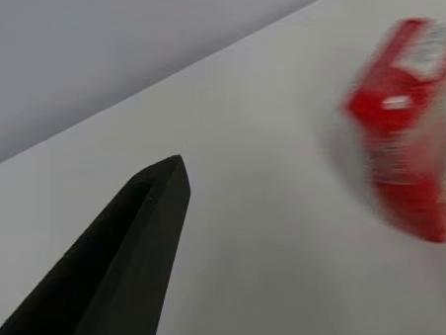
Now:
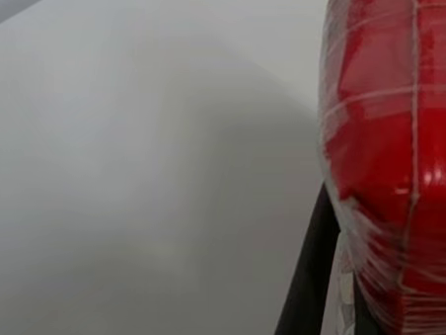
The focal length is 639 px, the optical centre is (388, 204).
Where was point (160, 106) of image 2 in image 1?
[341, 78]
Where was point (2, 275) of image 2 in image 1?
[254, 151]
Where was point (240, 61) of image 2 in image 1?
hidden
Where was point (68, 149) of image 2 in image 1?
[292, 95]
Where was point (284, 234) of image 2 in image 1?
hidden
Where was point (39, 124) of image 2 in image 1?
[281, 81]
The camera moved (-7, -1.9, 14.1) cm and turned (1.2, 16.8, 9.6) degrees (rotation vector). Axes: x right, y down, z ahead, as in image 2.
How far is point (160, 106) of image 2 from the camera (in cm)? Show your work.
In image 1: (341, 78)
Lens distortion: small
With the camera's turn undone = (341, 78) rotated by (-1.2, -16.8, -9.6) degrees = (123, 110)
Parallax in x = 123 - 160 = -37 px
Pixels from centre = 123 - 388 = -265 px
Depth = (focal length * move right - pixels from centre * move ahead) / parallax = (639 * (-7) - (-265) * 14.1) / (-37) = (-4473 - (-3736.5)) / (-37) = -736.5 / (-37) = 19.9 cm
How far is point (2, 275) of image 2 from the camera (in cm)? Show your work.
In image 1: (254, 151)
Lens distortion: small
With the camera's turn undone = (254, 151) rotated by (-1.2, -16.8, -9.6) degrees = (33, 202)
Parallax in y = 202 - 275 = -73 px
Pixels from centre = 202 - 204 = -2 px
Depth = (focal length * move down - pixels from centre * move ahead) / parallax = (639 * (-1.9) - (-2) * 14.1) / (-73) = (-1214.1 - (-28.2)) / (-73) = -1185.9 / (-73) = 16.2 cm
